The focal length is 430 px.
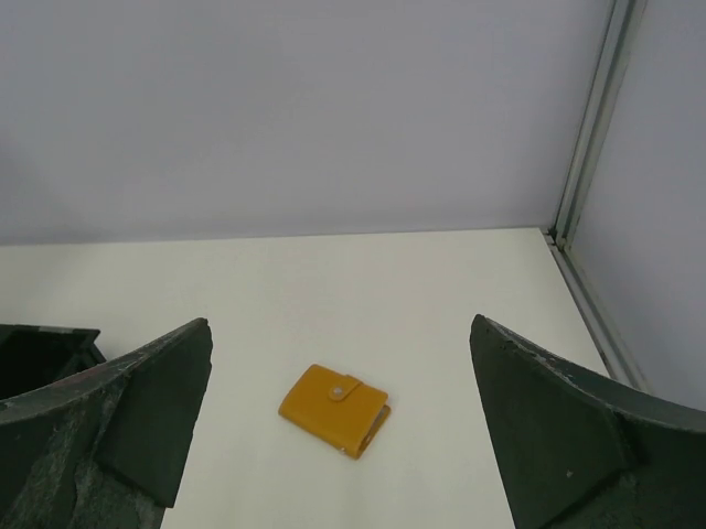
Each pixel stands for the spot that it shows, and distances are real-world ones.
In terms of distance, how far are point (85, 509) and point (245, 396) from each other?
18.15 inches

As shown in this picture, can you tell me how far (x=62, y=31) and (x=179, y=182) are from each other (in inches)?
9.96

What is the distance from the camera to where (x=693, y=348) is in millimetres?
452

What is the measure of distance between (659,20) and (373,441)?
0.58 meters

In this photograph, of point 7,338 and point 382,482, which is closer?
point 382,482

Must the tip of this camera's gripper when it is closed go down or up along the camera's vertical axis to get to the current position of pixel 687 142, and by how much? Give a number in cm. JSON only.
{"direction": "up", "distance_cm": 15.4}

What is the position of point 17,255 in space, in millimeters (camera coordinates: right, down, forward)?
(-618, -24, 785)

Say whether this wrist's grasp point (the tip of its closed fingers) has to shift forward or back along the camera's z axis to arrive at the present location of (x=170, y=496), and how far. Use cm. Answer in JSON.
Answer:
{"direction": "back", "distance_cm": 3.6}

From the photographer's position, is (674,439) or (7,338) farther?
(7,338)

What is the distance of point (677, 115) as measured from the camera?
1.531 ft

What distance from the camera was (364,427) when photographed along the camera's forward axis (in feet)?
1.49

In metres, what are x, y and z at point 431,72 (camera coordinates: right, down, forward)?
(0.111, -0.277, 0.606)

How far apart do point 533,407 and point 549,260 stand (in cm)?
62.4

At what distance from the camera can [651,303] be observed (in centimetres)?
52.1

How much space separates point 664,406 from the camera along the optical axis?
0.08 meters

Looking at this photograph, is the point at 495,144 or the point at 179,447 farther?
the point at 495,144

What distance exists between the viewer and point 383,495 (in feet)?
1.37

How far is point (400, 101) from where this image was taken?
2.083ft

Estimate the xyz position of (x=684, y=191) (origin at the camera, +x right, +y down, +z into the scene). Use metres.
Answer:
(0.357, -0.083, 0.460)

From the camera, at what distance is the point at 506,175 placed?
27.84 inches

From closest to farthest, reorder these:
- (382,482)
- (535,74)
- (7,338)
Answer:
(382,482) < (7,338) < (535,74)

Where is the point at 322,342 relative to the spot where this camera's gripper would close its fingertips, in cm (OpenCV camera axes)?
(-3.6, 7.8, 42.5)

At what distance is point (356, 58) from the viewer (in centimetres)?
59.7

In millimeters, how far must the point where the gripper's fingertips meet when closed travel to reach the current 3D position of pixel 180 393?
55

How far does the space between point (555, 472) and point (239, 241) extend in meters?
0.72

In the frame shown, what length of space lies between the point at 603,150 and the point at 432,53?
0.29 m

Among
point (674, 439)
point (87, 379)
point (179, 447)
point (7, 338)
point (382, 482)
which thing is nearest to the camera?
point (674, 439)
